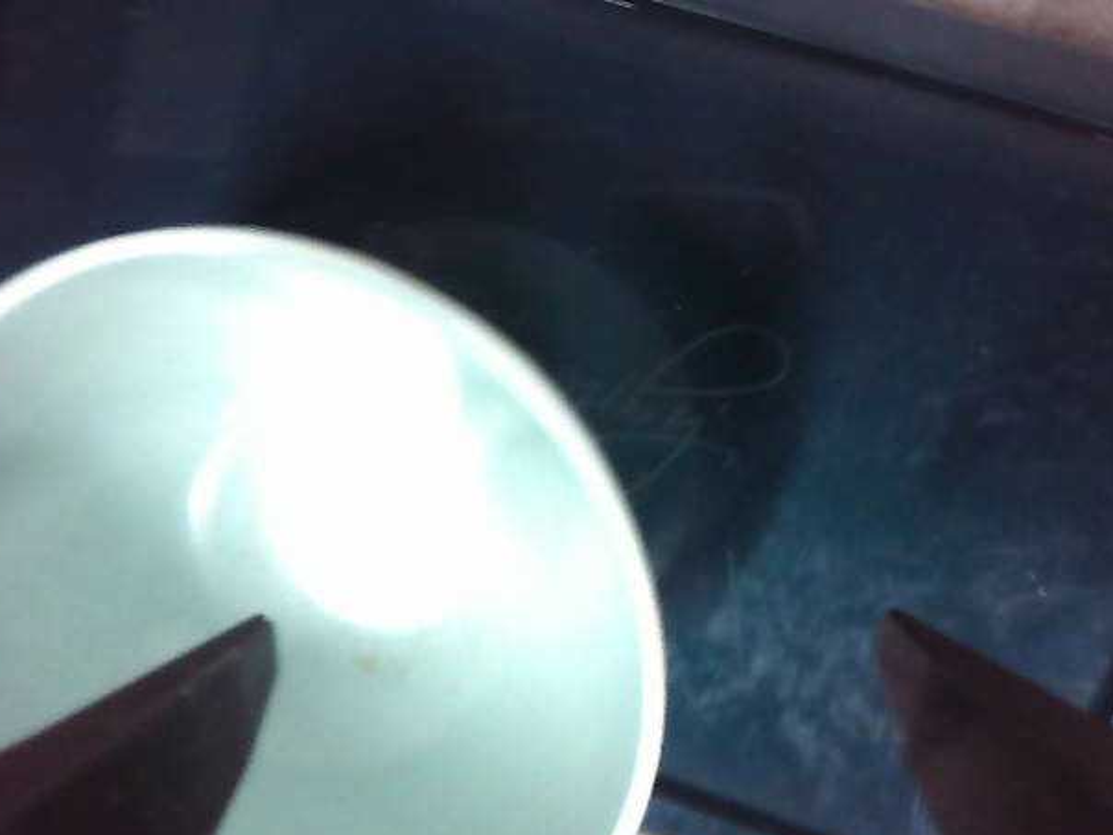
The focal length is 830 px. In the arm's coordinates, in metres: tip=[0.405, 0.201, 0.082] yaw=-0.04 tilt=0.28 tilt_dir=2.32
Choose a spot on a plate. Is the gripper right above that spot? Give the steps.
Plate: pixel (395, 609)
Where the gripper would land: (614, 570)
Offset right in the picture ≈ -0.048 m
Offset up in the picture ≈ -0.016 m
Picture right, in the arm's axes = (cos(yaw), sin(yaw)) = (cos(-0.04), sin(-0.04)) = (0.999, -0.040)
Picture up, in the arm's axes = (-sin(yaw), cos(yaw)) = (0.040, 0.999)
Move = offset right × picture right + offset up × picture up = -0.048 × (0.999, -0.040) + (-0.016) × (0.040, 0.999) = (-0.049, -0.014) m
Goal = tip + move = (0.405, 0.201) + (-0.049, -0.014) = (0.356, 0.187) m
Length of the move = √((-0.049)² + (-0.014)²) = 0.051 m
Lined up (within 0.02 m)? 0.051 ≥ 0.02, so no
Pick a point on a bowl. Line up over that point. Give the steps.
Bowl: pixel (249, 555)
Where the gripper would land: (614, 570)
Offset right in the picture ≈ -0.078 m
Offset up in the picture ≈ -0.005 m
Picture right, in the arm's axes = (cos(yaw), sin(yaw)) = (cos(-0.04), sin(-0.04)) = (0.999, -0.040)
Picture up, in the arm's axes = (-sin(yaw), cos(yaw)) = (0.040, 0.999)
Move = offset right × picture right + offset up × picture up = -0.078 × (0.999, -0.040) + (-0.005) × (0.040, 0.999) = (-0.078, -0.002) m
Goal = tip + move = (0.405, 0.201) + (-0.078, -0.002) = (0.327, 0.199) m
Length of the move = √((-0.078)² + (-0.002)²) = 0.078 m
Already lined up (within 0.02 m)? 0.078 ≥ 0.02, so no
